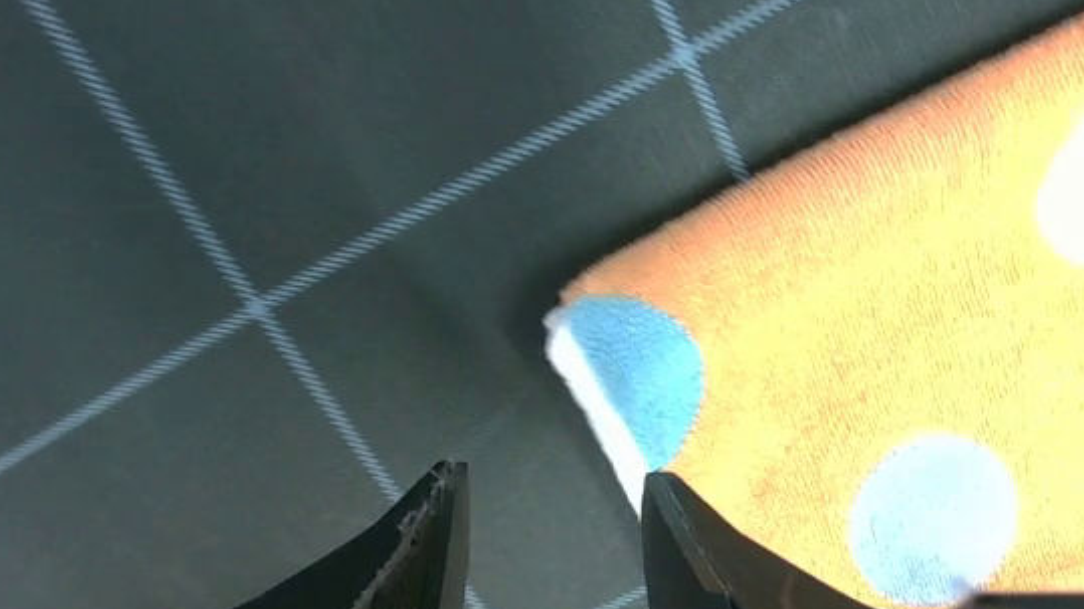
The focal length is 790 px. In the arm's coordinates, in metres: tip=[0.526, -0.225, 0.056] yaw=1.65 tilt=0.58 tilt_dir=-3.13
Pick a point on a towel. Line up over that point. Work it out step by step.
Towel: at (922, 352)
Where the gripper would land: (548, 417)
Error right in the image ~ 0.084 m
Error up in the image ~ 0.017 m
Image right, in the arm's axes = (cos(yaw), sin(yaw)) = (cos(1.65), sin(1.65)) = (-0.079, 0.997)
Image up, in the arm's axes = (-sin(yaw), cos(yaw)) = (-0.997, -0.079)
Move = error right * image right + error up * image up = 0.084 * (-0.079, 0.997) + 0.017 * (-0.997, -0.079) = (-0.024, 0.082) m
New position = tip + move = (0.526, -0.225) + (-0.024, 0.082) = (0.502, -0.143) m
Length of the move = sqrt((-0.024)**2 + 0.082**2) = 0.085 m
Lined up before moving (within 0.02 m)? 0.085 >= 0.02, so no
